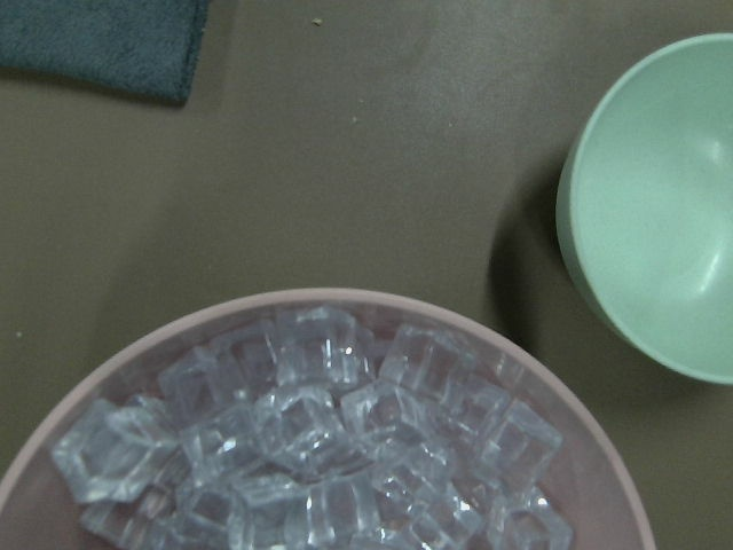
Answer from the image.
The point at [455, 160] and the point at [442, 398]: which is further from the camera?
The point at [455, 160]

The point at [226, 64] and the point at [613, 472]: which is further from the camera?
The point at [226, 64]

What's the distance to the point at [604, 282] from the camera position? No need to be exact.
25 centimeters

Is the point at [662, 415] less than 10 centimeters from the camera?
Nope

